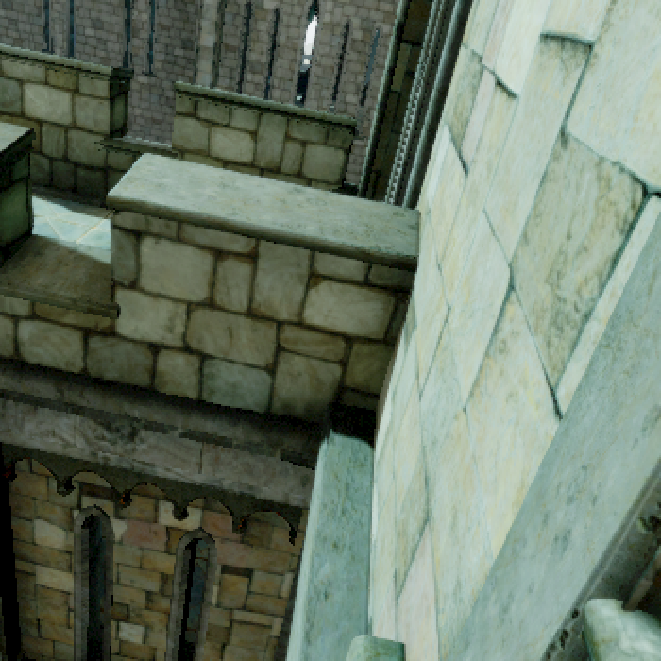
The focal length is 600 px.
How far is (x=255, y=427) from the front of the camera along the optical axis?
4319 mm

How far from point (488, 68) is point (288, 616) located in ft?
17.9

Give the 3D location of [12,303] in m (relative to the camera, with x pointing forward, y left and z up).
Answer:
(4.13, 2.21, 0.20)

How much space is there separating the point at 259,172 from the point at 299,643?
5.35 m

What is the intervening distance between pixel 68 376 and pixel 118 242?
1.15m

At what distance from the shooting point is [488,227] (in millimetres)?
2154

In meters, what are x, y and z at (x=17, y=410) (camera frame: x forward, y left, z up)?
(4.62, 2.40, -0.60)

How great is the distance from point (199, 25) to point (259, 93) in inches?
113

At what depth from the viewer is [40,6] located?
893 inches

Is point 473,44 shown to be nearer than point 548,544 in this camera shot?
No

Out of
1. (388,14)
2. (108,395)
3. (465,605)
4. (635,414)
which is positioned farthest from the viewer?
(388,14)

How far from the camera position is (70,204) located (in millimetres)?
7088

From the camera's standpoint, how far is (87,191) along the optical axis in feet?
23.9

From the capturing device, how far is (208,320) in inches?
160

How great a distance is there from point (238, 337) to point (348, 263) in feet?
3.08

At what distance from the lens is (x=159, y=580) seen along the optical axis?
583 cm

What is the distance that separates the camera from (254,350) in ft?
13.6

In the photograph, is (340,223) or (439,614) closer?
(439,614)

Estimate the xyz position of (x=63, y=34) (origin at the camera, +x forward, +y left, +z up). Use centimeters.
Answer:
(2315, 1064, 1179)

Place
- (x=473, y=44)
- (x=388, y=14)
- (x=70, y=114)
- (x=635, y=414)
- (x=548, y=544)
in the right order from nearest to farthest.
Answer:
(x=635, y=414), (x=548, y=544), (x=473, y=44), (x=70, y=114), (x=388, y=14)

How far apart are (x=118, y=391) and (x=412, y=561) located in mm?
2765

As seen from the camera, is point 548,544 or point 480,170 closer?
point 548,544

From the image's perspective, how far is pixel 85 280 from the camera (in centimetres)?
420
